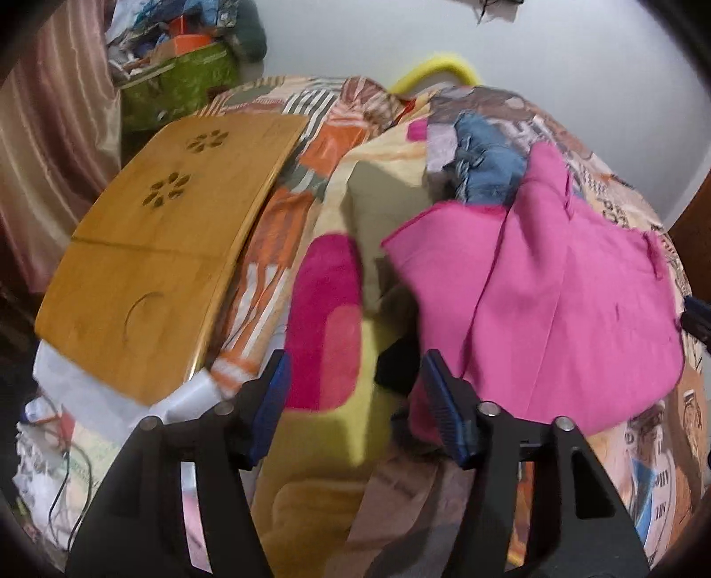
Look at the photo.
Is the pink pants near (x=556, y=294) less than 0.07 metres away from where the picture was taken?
No

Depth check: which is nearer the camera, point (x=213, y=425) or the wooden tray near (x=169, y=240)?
Point (x=213, y=425)

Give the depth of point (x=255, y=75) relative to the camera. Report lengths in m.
1.006 metres

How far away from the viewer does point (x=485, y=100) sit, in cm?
40.6 centimetres

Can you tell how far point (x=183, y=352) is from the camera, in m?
0.200 metres

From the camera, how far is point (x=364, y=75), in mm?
997 millimetres

